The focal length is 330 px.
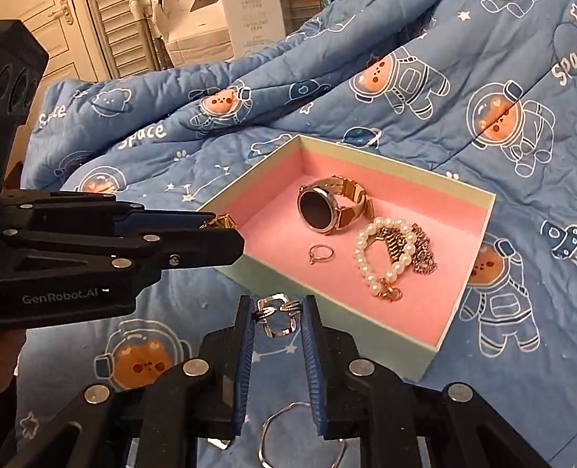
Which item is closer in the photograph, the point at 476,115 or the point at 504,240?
the point at 504,240

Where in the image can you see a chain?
[388, 254]

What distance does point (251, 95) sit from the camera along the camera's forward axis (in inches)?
14.82

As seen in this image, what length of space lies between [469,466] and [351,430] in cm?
3.2

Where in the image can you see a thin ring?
(321, 253)

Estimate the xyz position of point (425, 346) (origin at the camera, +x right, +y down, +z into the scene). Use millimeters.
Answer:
(70, 57, 148)

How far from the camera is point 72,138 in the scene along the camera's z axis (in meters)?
0.355

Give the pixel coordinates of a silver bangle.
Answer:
(300, 446)

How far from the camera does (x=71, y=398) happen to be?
17.9cm

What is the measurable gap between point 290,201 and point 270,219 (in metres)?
0.030

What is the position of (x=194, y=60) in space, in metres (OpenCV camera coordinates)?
(-0.362, -0.672, 1.100)

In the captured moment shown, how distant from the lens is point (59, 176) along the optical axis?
1.247 feet

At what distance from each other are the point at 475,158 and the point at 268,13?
19.18 inches

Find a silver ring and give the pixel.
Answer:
[276,314]

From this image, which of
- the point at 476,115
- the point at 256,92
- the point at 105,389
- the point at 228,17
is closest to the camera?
the point at 105,389

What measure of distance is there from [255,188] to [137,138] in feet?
0.690

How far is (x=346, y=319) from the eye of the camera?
179mm

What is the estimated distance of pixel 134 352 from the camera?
0.692 ft

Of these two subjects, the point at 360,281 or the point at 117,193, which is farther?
the point at 117,193

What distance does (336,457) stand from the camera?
155 millimetres

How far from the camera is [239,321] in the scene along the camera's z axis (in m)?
0.104

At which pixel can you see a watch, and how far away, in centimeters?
(324, 207), 26.6 centimeters
